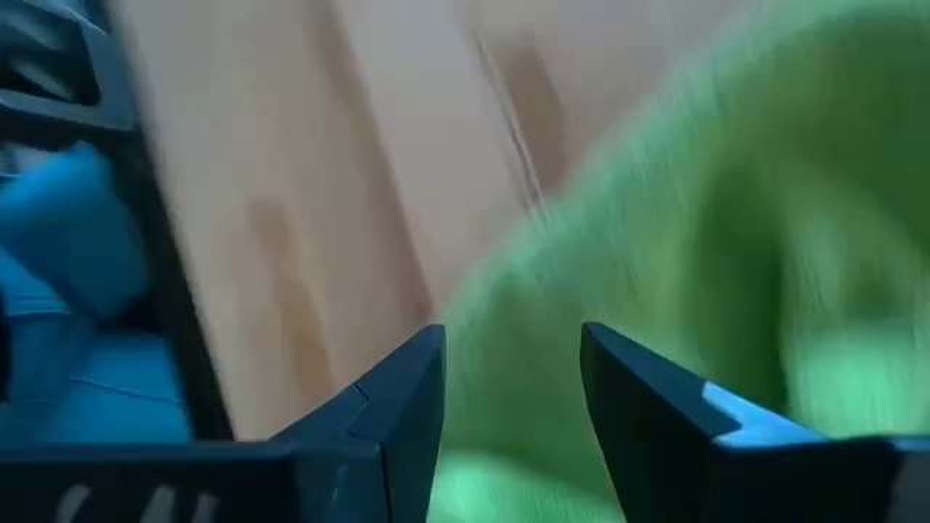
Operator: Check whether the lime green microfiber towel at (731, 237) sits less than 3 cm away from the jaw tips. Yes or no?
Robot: No
